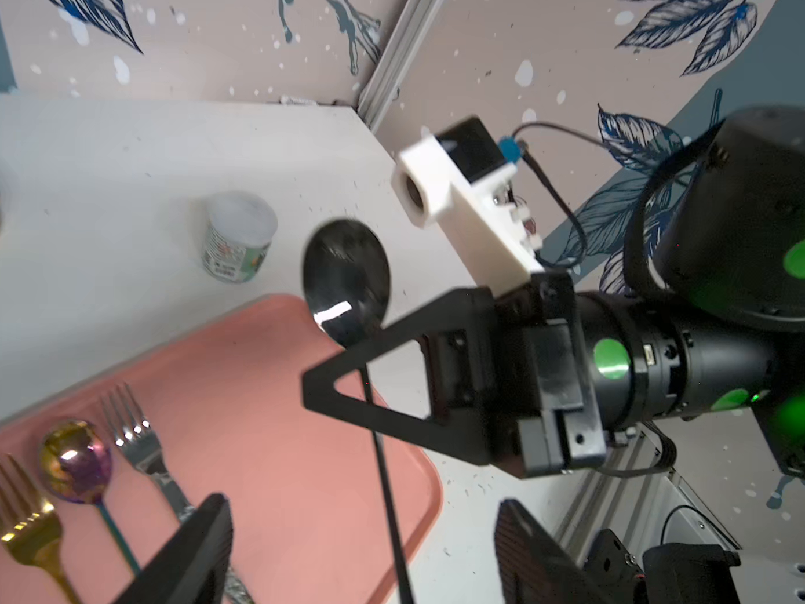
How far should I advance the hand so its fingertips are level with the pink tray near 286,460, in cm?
~18.6 centimeters

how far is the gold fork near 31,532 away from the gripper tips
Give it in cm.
~28.3 centimeters

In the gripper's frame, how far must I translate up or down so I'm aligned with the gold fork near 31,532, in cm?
15.6 centimeters down

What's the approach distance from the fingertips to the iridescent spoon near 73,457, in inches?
~5.1 inches

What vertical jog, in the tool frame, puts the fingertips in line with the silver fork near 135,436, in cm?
14.6 centimeters down

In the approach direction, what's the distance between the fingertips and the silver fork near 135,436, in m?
~0.164 meters

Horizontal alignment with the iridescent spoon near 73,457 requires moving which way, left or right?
left

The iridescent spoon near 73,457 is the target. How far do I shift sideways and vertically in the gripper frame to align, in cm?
20.1 centimeters left, 12.9 centimeters down

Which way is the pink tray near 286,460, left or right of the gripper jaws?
left

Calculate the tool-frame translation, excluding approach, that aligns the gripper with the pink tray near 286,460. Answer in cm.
7.2 centimeters left, 19.7 centimeters down

